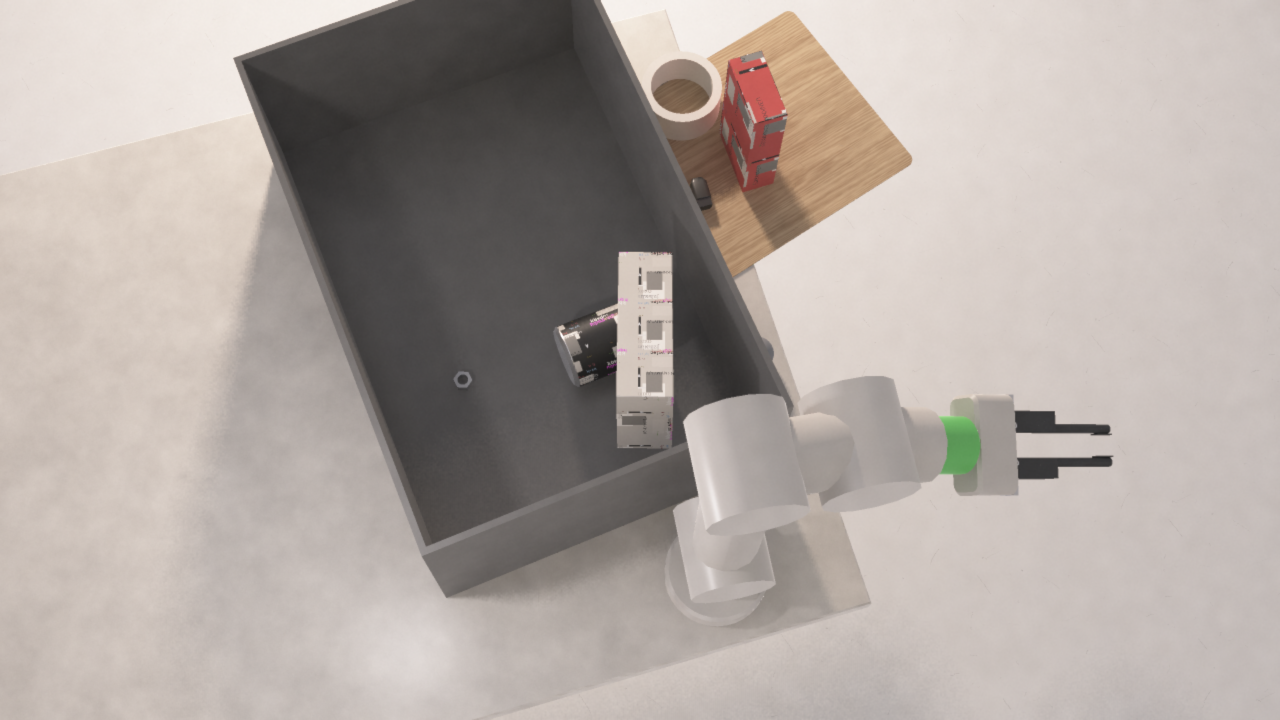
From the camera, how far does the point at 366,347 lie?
5.832 ft

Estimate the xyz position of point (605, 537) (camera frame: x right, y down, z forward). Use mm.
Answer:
(-39, 200, 1708)

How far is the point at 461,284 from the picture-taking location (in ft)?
5.924

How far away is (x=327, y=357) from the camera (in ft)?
5.827

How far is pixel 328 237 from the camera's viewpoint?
1824 millimetres

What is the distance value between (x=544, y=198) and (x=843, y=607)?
0.605 m

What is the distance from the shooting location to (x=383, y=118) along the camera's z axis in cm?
187.8

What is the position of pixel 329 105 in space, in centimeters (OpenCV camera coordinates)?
(-37.1, -30.4, 180.7)

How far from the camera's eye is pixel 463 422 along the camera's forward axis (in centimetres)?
174.8

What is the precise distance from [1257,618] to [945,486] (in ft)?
1.684

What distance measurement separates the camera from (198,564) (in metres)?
1.693

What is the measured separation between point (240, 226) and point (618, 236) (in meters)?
0.457

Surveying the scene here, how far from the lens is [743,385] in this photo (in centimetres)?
169.7

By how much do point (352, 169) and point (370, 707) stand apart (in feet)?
2.129

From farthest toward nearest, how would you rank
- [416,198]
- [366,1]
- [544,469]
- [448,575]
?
[366,1], [416,198], [544,469], [448,575]

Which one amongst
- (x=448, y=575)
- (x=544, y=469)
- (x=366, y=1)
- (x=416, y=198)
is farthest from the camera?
(x=366, y=1)

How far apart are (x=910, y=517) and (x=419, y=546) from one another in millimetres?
1113

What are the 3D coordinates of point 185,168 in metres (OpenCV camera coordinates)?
(-0.557, -0.235, 1.856)

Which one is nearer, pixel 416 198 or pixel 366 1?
pixel 416 198

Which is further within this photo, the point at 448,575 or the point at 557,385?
the point at 557,385

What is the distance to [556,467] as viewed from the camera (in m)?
1.731

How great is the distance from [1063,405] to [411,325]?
116.9cm
